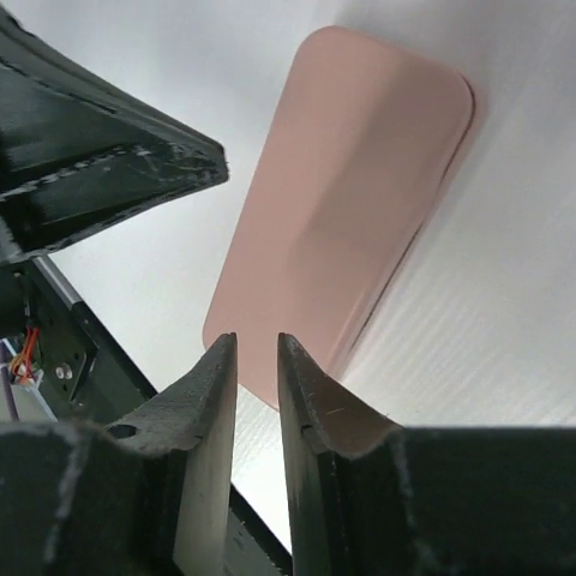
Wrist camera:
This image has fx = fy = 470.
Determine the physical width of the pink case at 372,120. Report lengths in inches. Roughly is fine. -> 3 in
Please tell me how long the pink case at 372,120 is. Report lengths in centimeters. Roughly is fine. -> 16 cm
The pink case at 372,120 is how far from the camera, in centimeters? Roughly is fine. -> 18 cm
